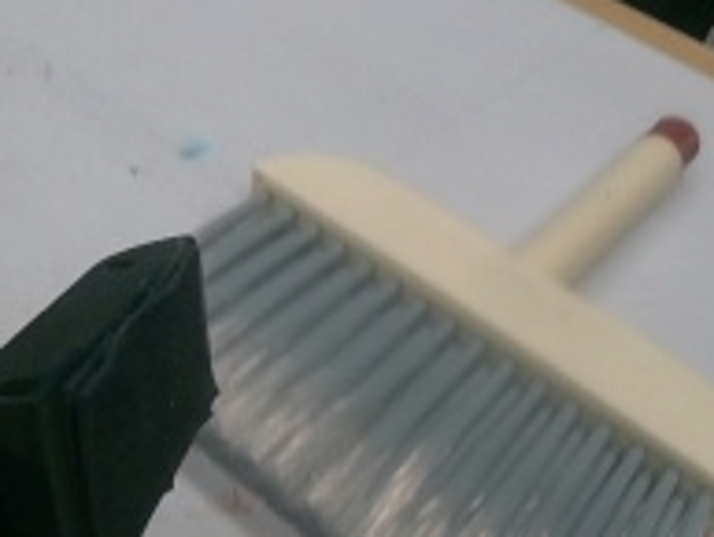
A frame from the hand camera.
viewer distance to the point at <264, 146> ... 11.1 inches
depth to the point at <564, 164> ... 12.6 inches
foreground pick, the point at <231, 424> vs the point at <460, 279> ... the point at <231, 424>
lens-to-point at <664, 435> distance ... 7.5 inches
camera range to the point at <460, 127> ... 12.7 inches
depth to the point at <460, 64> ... 14.3 inches
